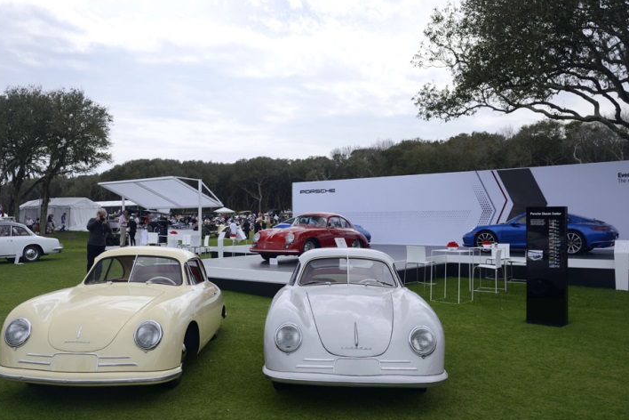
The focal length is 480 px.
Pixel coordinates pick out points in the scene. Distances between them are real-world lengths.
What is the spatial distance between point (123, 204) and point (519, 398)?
67.5 ft

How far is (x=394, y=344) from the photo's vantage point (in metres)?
3.97

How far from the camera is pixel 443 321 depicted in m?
7.73

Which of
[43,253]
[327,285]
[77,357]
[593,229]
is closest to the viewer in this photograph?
[77,357]

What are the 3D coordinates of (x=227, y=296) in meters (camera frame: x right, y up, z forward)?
(-1.76, -1.76, 9.82)

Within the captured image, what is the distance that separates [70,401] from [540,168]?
53.6ft

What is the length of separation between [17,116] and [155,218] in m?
12.9

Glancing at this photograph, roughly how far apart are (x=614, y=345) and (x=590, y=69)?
11161 mm

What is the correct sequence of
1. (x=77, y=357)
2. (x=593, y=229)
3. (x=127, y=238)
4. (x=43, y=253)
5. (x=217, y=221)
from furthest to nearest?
(x=217, y=221), (x=127, y=238), (x=43, y=253), (x=593, y=229), (x=77, y=357)

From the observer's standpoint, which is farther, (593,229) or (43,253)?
(43,253)

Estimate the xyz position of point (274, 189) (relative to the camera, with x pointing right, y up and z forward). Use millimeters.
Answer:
(-5833, 3005, 69417)

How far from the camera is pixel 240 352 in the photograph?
5.75 m

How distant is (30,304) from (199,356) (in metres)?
1.91

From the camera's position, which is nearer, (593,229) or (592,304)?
(592,304)

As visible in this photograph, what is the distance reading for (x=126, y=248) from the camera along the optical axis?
223 inches

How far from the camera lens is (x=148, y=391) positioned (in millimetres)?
4316

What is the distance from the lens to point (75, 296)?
4768mm

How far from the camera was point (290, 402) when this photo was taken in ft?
13.7

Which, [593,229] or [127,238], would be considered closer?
[593,229]

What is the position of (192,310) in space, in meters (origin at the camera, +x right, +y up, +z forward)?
(-1.22, -1.00, 4.79)

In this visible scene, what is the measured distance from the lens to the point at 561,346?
629 centimetres

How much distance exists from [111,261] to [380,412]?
3.45m

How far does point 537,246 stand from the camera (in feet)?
24.9
